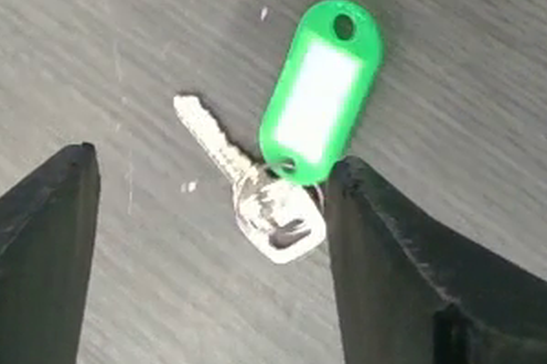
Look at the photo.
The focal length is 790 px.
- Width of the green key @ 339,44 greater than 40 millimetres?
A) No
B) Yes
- A
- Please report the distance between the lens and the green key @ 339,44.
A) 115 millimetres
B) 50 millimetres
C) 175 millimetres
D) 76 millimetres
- C
